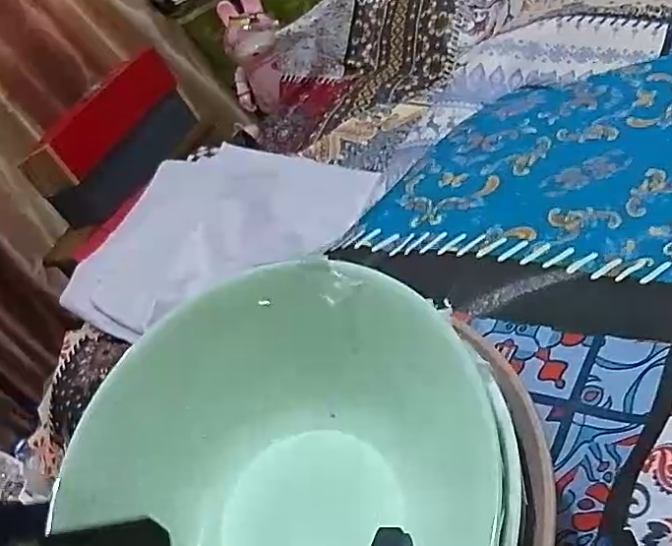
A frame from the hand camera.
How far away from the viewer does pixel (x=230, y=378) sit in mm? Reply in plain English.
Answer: Pixel (x=230, y=378) lies at roughly 179 mm from the camera.
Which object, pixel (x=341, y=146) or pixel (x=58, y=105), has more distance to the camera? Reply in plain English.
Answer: Measured from the camera, the farther of pixel (x=341, y=146) and pixel (x=58, y=105) is pixel (x=58, y=105).
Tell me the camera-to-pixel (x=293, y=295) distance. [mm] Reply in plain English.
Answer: The depth of pixel (x=293, y=295) is 168 mm.
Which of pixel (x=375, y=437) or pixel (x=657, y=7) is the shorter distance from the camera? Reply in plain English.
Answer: Depth-wise, of pixel (x=375, y=437) and pixel (x=657, y=7), the nearer is pixel (x=375, y=437).
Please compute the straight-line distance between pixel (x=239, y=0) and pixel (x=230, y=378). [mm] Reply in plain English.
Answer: The direct distance between pixel (x=239, y=0) and pixel (x=230, y=378) works out to 960 mm.
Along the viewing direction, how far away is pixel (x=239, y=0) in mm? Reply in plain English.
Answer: The camera sees pixel (x=239, y=0) at a depth of 981 mm.
